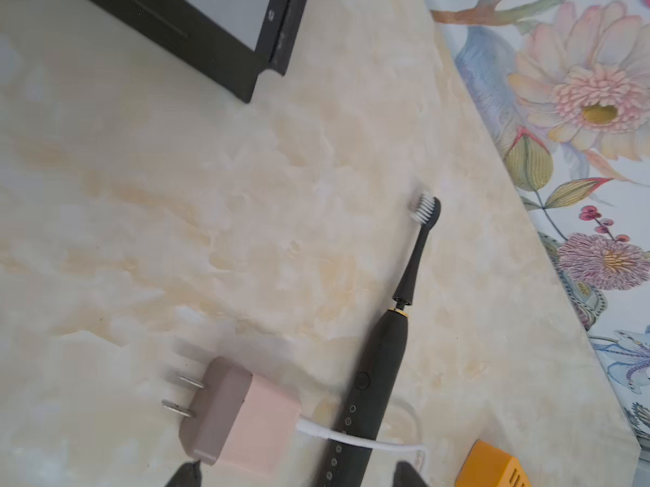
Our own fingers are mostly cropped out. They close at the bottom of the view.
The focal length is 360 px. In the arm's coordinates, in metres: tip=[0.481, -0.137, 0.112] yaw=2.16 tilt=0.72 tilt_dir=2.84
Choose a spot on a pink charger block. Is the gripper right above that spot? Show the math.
Pink charger block: pixel (239, 429)
Going straight down, the gripper lands at: (182, 382)
Error right in the image ≈ 0.017 m
Error up in the image ≈ -0.016 m
Image right, in the arm's axes = (cos(yaw), sin(yaw)) = (cos(2.16), sin(2.16)) = (-0.556, 0.831)
Image up, in the arm's axes = (-sin(yaw), cos(yaw)) = (-0.831, -0.556)
Move = error right × image right + error up × image up = 0.017 × (-0.556, 0.831) + (-0.016) × (-0.831, -0.556) = (0.004, 0.023) m
Target = tip + move = (0.481, -0.137) + (0.004, 0.023) = (0.485, -0.114) m
Distance to move = √(0.004² + 0.023²) = 0.023 m
Lined up (within 0.02 m)? 0.023 ≥ 0.02, so no
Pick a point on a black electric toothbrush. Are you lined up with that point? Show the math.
Black electric toothbrush: pixel (344, 464)
Going straight down, the gripper lands at: (182, 382)
Error right in the image ≈ 0.088 m
Error up in the image ≈ -0.055 m
Image right, in the arm's axes = (cos(yaw), sin(yaw)) = (cos(2.16), sin(2.16)) = (-0.556, 0.831)
Image up, in the arm's axes = (-sin(yaw), cos(yaw)) = (-0.831, -0.556)
Move = error right × image right + error up × image up = 0.088 × (-0.556, 0.831) + (-0.055) × (-0.831, -0.556) = (-0.003, 0.104) m
Target = tip + move = (0.481, -0.137) + (-0.003, 0.104) = (0.478, -0.033) m
Distance to move = √((-0.003)² + 0.104²) = 0.104 m
Lined up (within 0.02 m)? 0.104 ≥ 0.02, so no
